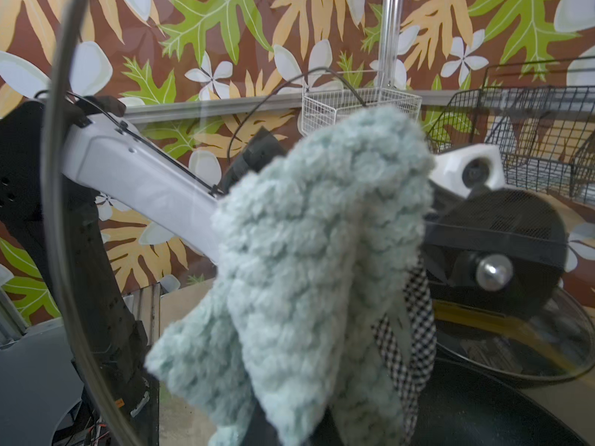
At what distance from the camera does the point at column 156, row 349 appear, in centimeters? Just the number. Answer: 6.9
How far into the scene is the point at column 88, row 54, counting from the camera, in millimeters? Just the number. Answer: 441
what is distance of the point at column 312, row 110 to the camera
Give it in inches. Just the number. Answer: 23.9
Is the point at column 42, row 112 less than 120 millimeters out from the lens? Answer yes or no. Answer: no
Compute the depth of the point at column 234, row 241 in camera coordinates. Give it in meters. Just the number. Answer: 0.059
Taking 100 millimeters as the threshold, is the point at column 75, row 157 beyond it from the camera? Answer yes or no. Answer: yes
